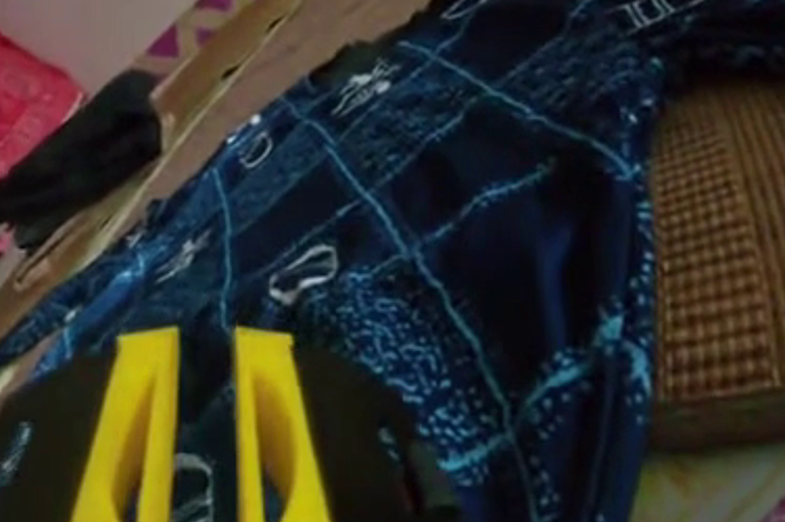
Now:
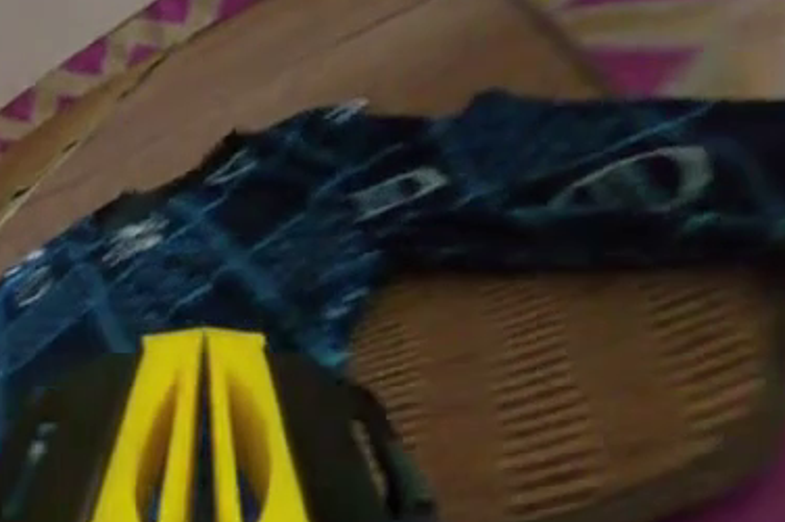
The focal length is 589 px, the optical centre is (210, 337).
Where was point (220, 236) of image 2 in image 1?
[462, 72]
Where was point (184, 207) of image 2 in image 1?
[416, 49]
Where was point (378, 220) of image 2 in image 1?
[653, 29]
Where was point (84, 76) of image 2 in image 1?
out of view
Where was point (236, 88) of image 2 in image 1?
out of view
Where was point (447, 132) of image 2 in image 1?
out of view
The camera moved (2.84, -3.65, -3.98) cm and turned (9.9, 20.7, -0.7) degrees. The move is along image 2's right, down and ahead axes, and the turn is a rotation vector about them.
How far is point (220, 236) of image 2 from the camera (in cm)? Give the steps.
In image 1: (462, 72)
Lens distortion: too large to triangulate
Estimated depth ≈ 47.6 cm
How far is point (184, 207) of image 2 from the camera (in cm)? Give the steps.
In image 1: (416, 49)
Lens distortion: too large to triangulate
Estimated depth ≈ 55.8 cm
